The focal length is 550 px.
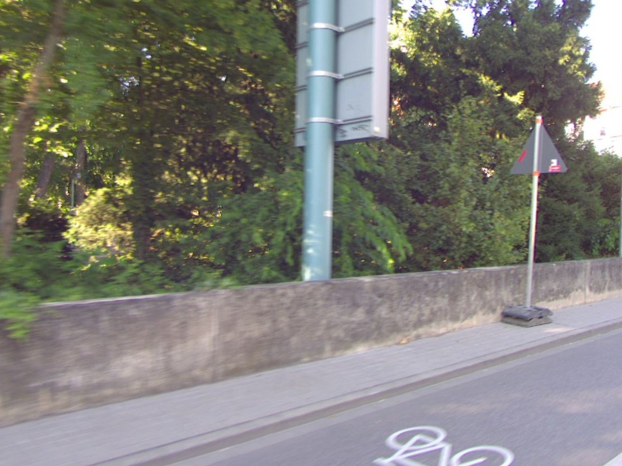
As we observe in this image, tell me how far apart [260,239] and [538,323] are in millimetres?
4214

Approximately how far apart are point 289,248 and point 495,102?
5938 millimetres

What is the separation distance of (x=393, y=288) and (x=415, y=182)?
3796mm

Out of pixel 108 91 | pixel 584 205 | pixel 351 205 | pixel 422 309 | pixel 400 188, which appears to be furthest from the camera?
pixel 584 205

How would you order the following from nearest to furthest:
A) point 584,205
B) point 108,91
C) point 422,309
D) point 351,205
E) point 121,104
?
point 108,91 → point 422,309 → point 351,205 → point 121,104 → point 584,205

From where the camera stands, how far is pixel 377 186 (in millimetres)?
9596

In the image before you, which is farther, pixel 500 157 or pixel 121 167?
pixel 500 157

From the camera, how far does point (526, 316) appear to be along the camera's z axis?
8336mm

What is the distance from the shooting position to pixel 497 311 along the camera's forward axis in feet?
27.6

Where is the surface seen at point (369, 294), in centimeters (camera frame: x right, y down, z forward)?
(65, 66, 630)

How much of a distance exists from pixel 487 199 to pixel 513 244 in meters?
1.50

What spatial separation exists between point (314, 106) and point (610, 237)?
11.9 metres

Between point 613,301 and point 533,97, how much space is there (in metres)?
4.31

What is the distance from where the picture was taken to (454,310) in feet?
24.8

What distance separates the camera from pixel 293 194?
7422 millimetres

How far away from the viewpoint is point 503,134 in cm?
1217

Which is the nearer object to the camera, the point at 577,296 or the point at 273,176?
the point at 273,176

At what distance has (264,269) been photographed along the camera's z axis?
7416mm

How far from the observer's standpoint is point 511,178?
424 inches

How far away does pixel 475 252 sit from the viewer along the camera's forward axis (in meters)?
10.4

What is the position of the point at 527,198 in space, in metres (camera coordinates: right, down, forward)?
(4.27, -0.67, 11.37)

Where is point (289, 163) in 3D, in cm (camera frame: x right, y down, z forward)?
(-32, -101, 827)
